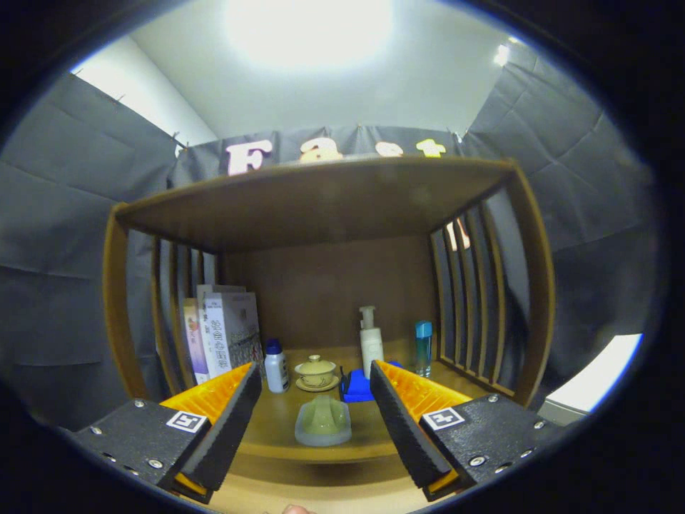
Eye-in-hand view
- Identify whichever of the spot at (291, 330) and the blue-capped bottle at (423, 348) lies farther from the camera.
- The spot at (291, 330).
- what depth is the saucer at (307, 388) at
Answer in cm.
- 40 cm.
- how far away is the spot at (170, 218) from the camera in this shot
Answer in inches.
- 10 in.
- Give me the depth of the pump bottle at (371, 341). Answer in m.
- 0.46 m.
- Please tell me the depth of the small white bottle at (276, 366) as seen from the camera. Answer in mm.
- 395 mm.
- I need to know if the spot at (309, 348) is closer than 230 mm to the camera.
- Nope.
